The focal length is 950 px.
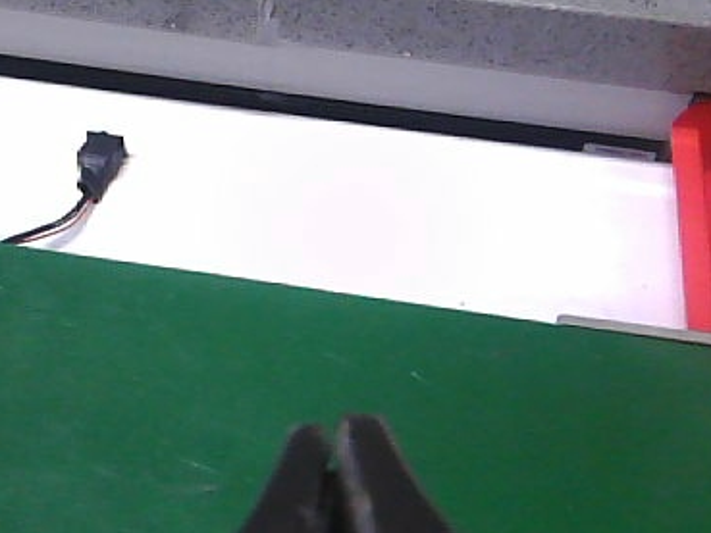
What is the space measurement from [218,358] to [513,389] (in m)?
0.106

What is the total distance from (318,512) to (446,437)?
0.241m

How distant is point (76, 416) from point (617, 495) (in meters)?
0.183

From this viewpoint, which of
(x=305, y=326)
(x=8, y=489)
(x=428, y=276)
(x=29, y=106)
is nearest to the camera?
(x=8, y=489)

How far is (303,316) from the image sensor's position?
35.5 cm

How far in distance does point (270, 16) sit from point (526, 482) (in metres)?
0.273

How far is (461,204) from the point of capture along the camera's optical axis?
0.493m

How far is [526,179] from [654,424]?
0.662 feet

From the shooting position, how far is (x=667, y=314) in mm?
453

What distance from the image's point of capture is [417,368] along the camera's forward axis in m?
0.343

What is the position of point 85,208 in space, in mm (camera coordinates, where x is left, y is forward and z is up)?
(138, 482, 30)

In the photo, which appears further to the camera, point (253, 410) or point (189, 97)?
point (189, 97)

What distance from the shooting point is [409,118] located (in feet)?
1.742

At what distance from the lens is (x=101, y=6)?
490 millimetres

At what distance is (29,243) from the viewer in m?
0.463

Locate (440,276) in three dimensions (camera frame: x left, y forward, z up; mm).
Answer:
(-41, 463, -5)

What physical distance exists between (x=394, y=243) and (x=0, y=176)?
0.690 feet

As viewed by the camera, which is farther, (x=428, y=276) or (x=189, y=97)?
(x=189, y=97)

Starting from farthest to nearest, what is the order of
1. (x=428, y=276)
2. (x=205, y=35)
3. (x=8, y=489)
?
(x=205, y=35)
(x=428, y=276)
(x=8, y=489)

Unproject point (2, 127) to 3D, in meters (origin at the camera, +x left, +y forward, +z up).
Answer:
(0.195, 0.519, 0.077)

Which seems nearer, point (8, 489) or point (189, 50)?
point (8, 489)

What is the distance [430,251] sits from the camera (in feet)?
1.551

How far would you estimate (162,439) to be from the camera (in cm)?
32.2
